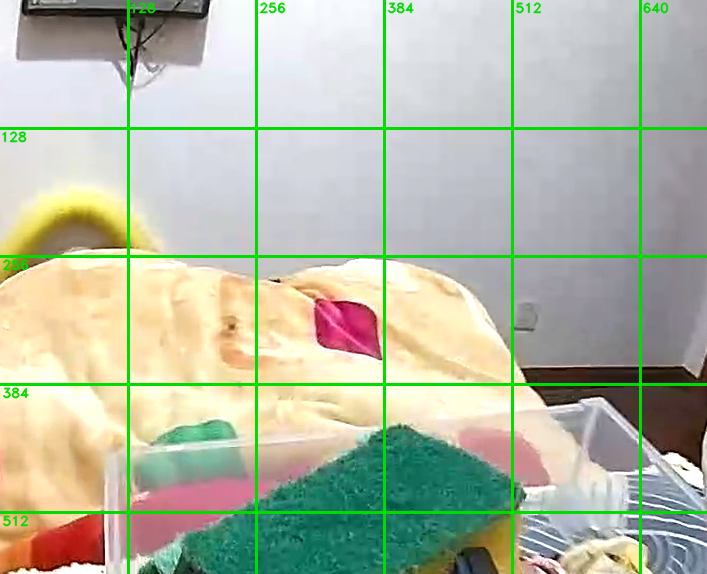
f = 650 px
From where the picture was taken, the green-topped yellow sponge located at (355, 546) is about 0.11 metres away.
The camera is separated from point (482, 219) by 1.77 metres.
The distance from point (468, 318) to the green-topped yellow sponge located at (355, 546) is 0.79 metres.
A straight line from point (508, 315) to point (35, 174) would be 1.37 metres long.
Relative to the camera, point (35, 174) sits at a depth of 1.32 metres.
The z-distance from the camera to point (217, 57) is 1.38 metres.
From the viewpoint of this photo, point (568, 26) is 1.64 metres away.
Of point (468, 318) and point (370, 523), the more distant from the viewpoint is point (468, 318).
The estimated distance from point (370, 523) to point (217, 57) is 1.43 metres.
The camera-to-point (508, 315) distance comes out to 1.93 metres.
